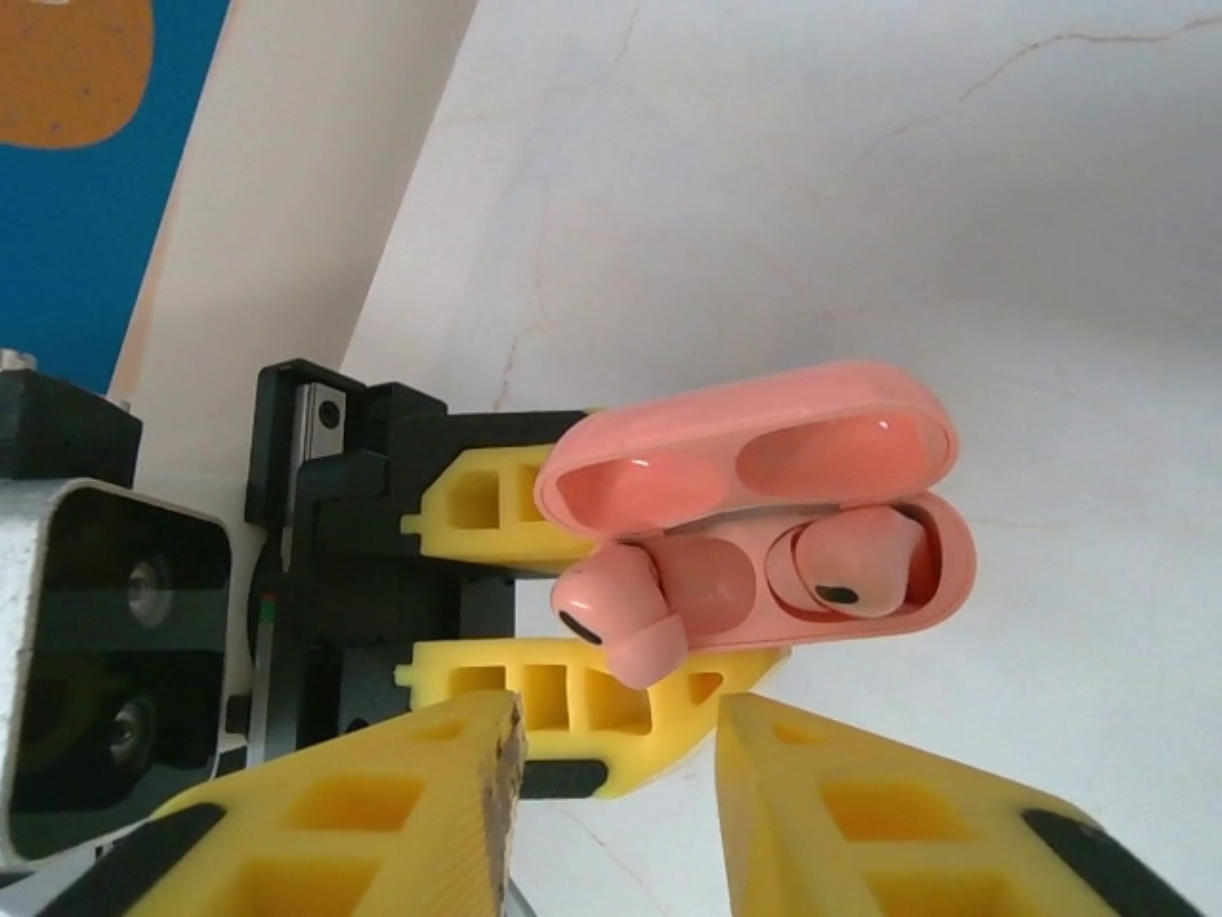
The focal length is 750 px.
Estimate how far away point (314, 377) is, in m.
0.149
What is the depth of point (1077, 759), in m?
0.216
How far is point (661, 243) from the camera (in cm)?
36.5
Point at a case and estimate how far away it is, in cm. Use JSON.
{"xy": [917, 616], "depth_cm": 9.2}
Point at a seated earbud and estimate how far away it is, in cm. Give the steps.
Position in the image: (854, 558)
Opposite edges: (847, 511), (847, 616)
Size in pixels = 616 − 511 = 105 px
Actual size ≈ 1.2 cm
Distance = focal length × actual size ÷ size in pixels = 750 × 1.2 ÷ 105 = 8.6 cm
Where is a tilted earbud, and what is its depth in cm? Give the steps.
Position in the image: (615, 612)
Opposite edges: (588, 558), (655, 681)
Size in pixels = √((655 − 588)² + (681 − 558)²) = 140 px
Actual size ≈ 1.9 cm
Distance = focal length × actual size ÷ size in pixels = 750 × 1.9 ÷ 140 = 10.2 cm
